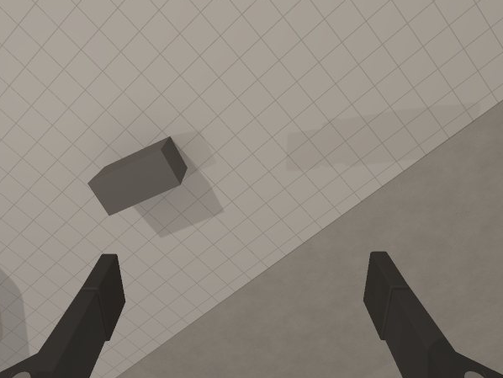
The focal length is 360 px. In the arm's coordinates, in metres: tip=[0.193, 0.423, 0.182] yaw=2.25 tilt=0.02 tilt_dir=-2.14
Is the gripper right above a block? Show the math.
Block: at (139, 176)
Going straight down, the gripper lands at: (242, 171)
Error right in the image: about -0.063 m
Error up in the image: about 0.010 m
Image right, in the arm's axes = (cos(yaw), sin(yaw)) = (cos(2.25), sin(2.25)) = (-0.628, 0.778)
Image up, in the arm's axes = (-sin(yaw), cos(yaw)) = (-0.778, -0.628)
Move = error right * image right + error up * image up = -0.063 * (-0.628, 0.778) + 0.010 * (-0.778, -0.628) = (0.032, -0.055) m
Goal = tip + move = (0.193, 0.423) + (0.032, -0.055) = (0.225, 0.368) m
Length of the move = sqrt(0.032^2 + (-0.055)^2) = 0.064 m
Lined up (within 0.02 m)? 0.064 >= 0.02, so no
